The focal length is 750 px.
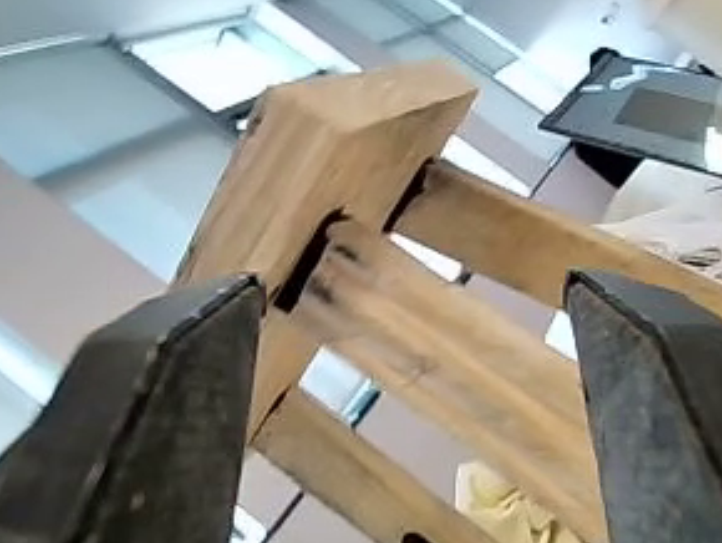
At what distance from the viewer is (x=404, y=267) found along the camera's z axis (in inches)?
9.12

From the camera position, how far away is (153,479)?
0.220ft

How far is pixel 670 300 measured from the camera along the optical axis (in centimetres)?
8.5

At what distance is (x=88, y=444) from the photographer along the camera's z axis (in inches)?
2.50

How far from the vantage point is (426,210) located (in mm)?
302

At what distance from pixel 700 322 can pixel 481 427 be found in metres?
0.15

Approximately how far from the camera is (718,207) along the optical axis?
50.0 cm

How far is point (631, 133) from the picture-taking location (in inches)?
28.87

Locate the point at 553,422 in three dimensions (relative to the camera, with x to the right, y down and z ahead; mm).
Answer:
(56, 43, 215)

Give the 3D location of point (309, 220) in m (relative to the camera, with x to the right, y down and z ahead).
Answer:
(-0.014, -0.015, 0.214)

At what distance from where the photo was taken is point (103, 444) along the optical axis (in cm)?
6.3

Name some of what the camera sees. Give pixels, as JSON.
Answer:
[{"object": "crossbars", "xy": [459, 367]}]

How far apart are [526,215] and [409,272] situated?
7.9 centimetres
